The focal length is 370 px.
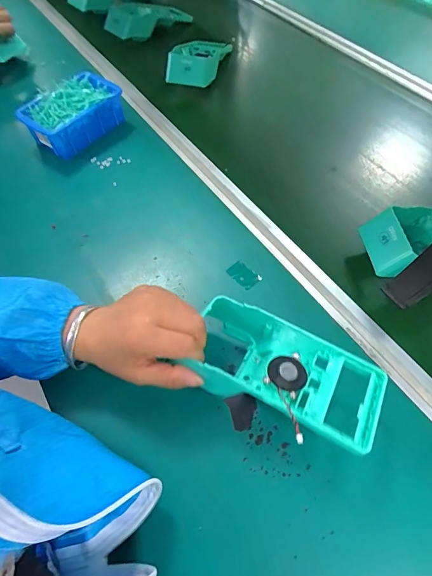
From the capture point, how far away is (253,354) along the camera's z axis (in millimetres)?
362

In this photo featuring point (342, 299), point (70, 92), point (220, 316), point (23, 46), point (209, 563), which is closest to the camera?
point (209, 563)

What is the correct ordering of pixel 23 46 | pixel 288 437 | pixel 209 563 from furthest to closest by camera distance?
pixel 23 46
pixel 288 437
pixel 209 563

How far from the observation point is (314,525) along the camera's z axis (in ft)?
1.01

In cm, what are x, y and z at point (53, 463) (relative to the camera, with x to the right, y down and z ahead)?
(-12.0, 12.9, 27.0)

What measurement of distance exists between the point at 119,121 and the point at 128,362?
17.35 inches

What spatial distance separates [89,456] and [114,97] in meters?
0.52

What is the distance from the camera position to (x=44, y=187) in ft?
2.04

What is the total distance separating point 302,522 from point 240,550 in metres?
0.06

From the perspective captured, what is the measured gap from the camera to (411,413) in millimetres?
350

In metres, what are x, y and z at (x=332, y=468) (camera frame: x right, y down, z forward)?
(0.104, 0.161, 0.328)

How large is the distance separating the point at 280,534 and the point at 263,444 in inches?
2.80

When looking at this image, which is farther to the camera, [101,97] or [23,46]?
[23,46]

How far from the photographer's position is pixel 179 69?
65.7cm

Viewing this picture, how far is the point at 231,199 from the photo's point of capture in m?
0.53

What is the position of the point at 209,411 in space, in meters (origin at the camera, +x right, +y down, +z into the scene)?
(-0.006, 0.120, 0.358)

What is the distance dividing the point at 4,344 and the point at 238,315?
0.712 feet

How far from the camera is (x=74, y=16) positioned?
0.81 meters

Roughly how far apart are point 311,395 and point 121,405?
18.0 cm

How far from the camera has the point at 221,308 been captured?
372 mm

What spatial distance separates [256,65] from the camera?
1036mm

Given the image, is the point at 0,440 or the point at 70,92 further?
the point at 70,92
